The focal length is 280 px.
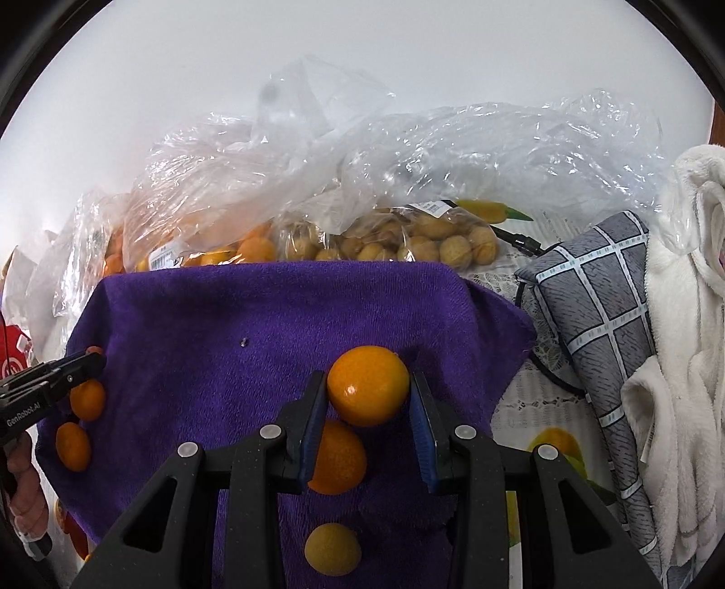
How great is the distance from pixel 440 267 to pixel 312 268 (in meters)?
0.070

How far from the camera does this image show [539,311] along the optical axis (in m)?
0.157

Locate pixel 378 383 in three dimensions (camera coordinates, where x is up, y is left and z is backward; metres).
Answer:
(-0.028, -0.004, -0.102)

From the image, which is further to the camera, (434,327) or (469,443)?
(434,327)

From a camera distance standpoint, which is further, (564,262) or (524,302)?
(524,302)

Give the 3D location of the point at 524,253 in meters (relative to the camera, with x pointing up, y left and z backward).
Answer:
(0.041, -0.116, -0.182)

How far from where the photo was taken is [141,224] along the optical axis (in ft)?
0.633

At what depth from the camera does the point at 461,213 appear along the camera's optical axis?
17.8 cm

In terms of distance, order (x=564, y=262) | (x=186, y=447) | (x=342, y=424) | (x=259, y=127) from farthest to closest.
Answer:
(x=259, y=127), (x=564, y=262), (x=342, y=424), (x=186, y=447)

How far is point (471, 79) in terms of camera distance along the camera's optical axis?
154mm

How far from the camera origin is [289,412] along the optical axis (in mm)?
85

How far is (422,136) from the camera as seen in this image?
0.114m

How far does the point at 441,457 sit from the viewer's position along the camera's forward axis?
0.068m

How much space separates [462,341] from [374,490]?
3.04 inches

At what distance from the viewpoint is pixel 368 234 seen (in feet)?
0.566

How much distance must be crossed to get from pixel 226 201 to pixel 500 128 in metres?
0.191

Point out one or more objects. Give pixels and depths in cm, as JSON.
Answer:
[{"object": "orange", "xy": [368, 385], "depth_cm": 10.1}]

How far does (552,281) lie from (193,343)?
0.762ft
